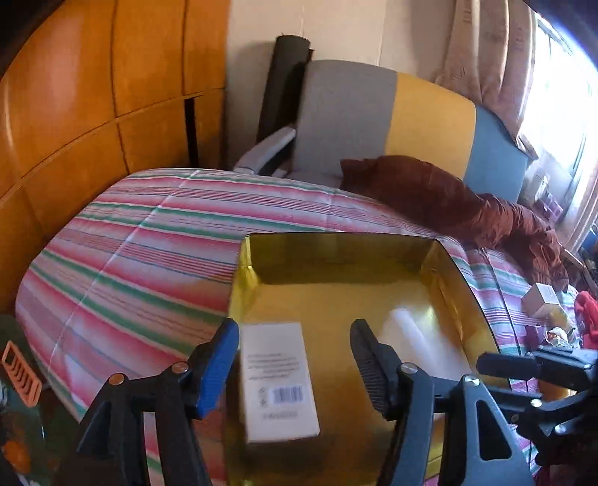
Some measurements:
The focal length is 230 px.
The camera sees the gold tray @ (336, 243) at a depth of 28.2 cm.
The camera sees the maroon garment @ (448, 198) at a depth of 37.7 cm.
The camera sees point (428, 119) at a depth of 72.3 cm.
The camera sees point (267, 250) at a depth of 27.7 cm.
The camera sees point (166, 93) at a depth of 62.4 cm.
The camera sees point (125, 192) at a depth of 44.0 cm.
